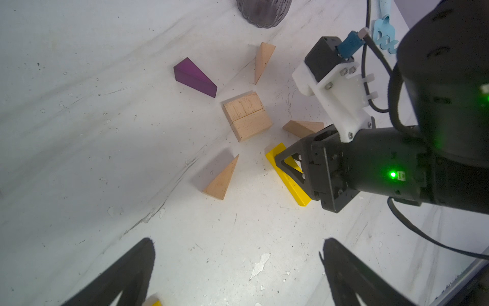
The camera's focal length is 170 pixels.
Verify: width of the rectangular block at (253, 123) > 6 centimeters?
Nope.
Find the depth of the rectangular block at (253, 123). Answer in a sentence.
The rectangular block at (253, 123) lies at roughly 25.7 centimeters from the camera.
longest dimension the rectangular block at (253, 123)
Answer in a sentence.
Based on the photo, the length of the rectangular block at (253, 123) is estimated at 5.9 centimeters.
